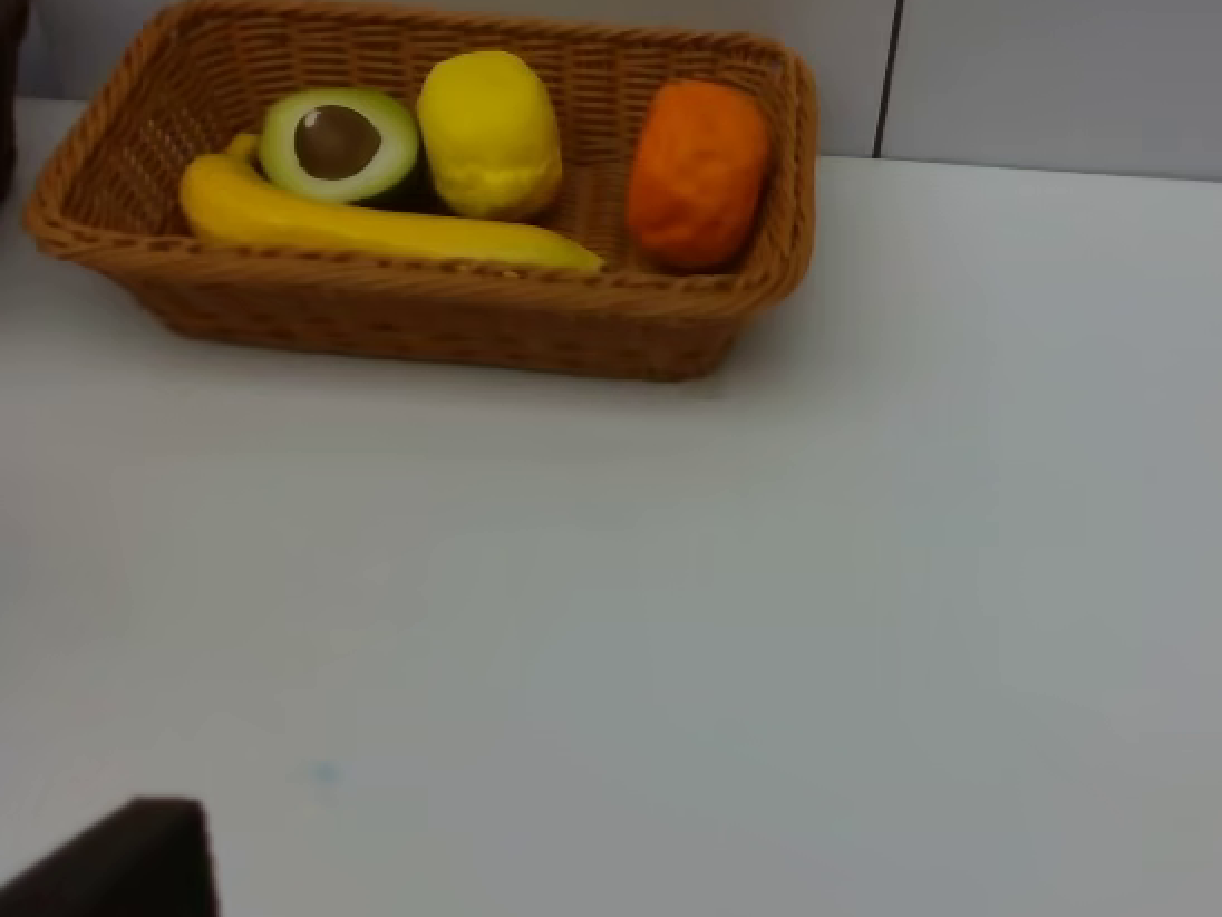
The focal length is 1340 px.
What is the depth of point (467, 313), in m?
0.517
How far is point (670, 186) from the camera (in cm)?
53.7
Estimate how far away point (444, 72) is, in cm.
57.0
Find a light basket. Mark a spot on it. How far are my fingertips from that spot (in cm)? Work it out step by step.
Where the fingertips would meet: pixel (765, 863), depth ≈ 12.0 cm
Light basket: pixel (427, 335), depth ≈ 53.5 cm
Forward = object depth - fingertip depth = 53.5 - 12.0 = 41.5 cm
Right of the fingertips ≈ -11.8 cm
Down from the fingertips ≈ -10.3 cm
Straight-line distance = √(forward² + right² + down²) = √(41.5² + (-11.8)² + (-10.3)²) = 44.4 cm
